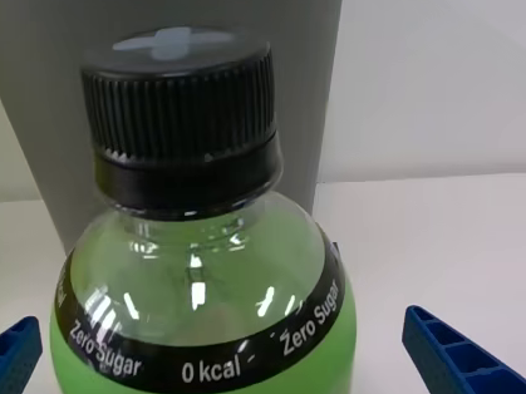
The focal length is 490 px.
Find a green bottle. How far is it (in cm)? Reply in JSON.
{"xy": [205, 355], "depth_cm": 7.6}
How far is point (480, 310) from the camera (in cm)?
29.7
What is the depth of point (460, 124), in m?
0.415
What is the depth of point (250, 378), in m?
0.076
